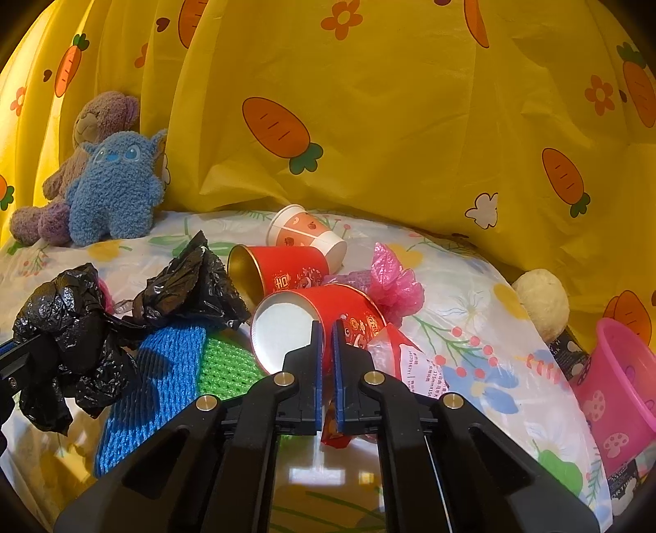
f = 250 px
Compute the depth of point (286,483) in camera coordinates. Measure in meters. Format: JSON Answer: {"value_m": 0.111}
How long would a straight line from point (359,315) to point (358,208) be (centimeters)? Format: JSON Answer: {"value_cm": 28.6}
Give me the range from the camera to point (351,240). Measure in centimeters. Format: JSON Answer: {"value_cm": 37.5}
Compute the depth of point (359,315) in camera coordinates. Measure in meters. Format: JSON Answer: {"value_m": 0.153}
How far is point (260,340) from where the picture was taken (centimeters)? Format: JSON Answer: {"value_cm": 14.0}
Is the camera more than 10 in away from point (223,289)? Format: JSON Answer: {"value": false}
